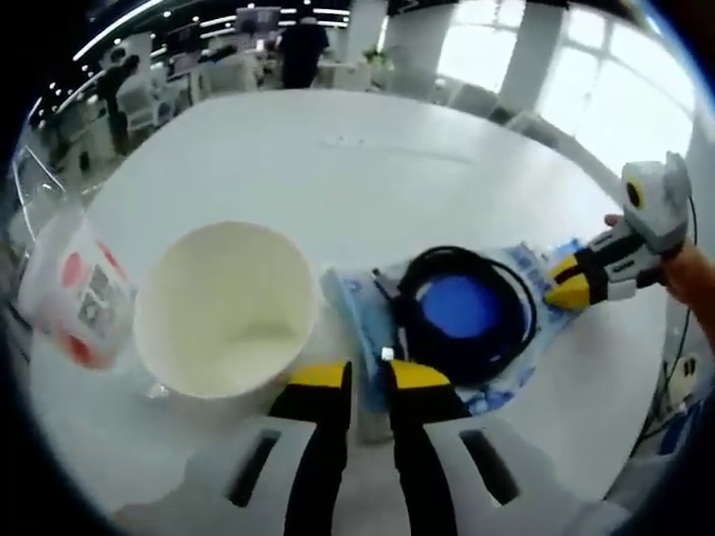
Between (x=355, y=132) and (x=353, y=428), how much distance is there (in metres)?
0.435

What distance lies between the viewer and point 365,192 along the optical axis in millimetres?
257

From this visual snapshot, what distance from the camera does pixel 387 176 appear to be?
0.288 metres

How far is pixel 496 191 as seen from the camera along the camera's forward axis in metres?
0.334

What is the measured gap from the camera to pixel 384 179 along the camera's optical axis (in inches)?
11.19

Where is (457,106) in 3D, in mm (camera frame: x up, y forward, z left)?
(1607, 1929, -932)

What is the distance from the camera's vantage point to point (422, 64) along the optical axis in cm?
327.8

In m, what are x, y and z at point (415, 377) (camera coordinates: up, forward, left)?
(-0.048, 0.089, -0.020)

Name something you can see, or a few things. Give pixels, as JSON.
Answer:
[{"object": "clear bag", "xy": [526, 365]}]

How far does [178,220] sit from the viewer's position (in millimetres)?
186

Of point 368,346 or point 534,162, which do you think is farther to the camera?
point 534,162

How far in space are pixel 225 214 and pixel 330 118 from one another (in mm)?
354

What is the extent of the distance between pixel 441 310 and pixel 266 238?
0.121 meters

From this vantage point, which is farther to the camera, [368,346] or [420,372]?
[368,346]

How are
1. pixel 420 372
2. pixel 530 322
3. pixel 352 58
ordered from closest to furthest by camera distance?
pixel 420 372 → pixel 530 322 → pixel 352 58

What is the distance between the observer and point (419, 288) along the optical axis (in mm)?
163

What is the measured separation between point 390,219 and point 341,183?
77mm

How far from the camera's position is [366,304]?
0.148 meters
